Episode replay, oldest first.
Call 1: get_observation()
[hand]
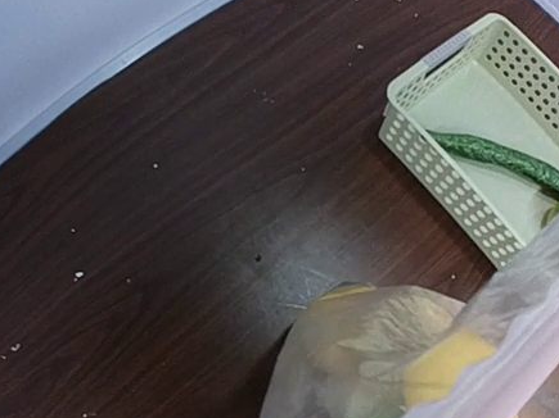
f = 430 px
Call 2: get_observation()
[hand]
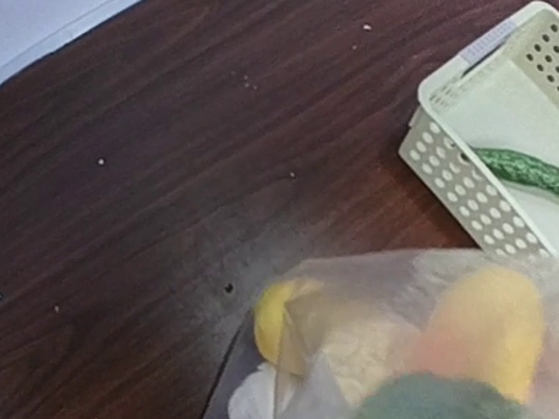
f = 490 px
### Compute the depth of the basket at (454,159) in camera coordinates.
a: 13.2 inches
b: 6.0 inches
a

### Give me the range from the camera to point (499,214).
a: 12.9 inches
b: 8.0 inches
a

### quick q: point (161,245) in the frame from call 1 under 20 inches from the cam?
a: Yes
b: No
a

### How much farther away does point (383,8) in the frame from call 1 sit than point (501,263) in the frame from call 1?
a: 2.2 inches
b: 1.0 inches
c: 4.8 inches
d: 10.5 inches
c

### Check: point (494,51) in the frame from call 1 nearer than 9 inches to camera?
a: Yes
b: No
b

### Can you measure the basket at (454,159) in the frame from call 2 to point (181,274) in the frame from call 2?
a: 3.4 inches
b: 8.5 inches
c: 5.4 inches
b

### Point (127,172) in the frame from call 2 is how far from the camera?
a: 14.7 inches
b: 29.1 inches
a

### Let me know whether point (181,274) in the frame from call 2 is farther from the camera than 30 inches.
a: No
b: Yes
a

